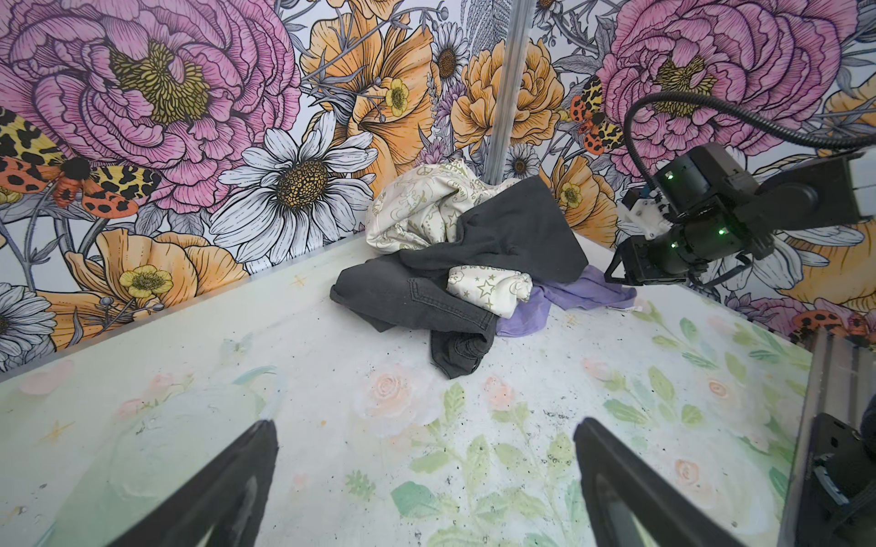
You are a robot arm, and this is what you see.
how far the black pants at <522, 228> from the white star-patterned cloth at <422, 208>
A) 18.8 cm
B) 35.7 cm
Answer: A
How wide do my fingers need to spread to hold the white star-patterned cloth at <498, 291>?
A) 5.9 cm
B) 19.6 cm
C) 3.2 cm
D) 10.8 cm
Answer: A
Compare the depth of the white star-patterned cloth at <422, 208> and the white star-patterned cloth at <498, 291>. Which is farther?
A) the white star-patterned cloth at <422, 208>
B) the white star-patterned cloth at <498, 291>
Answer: A
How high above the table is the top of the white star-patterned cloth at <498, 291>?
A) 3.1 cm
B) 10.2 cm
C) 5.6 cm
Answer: B
